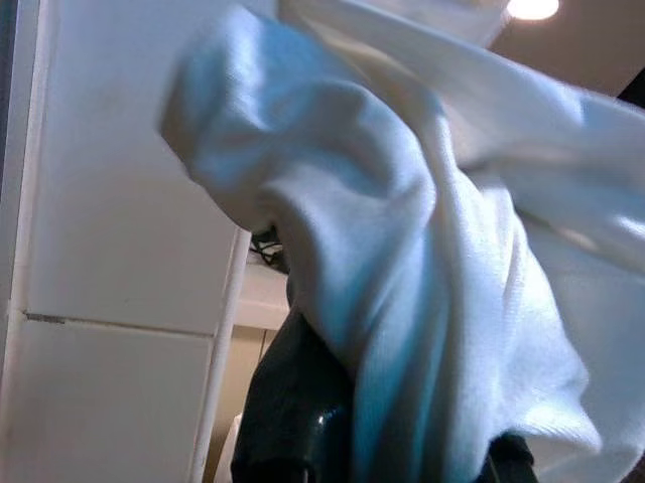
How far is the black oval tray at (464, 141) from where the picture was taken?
I can't answer that: there isn't a black oval tray in the photo.
depth from camera for the cloth at (404, 272)
Its depth is about 58 mm.
Give the depth of pixel (29, 73) relative to the camera.
Its depth is about 283 mm.
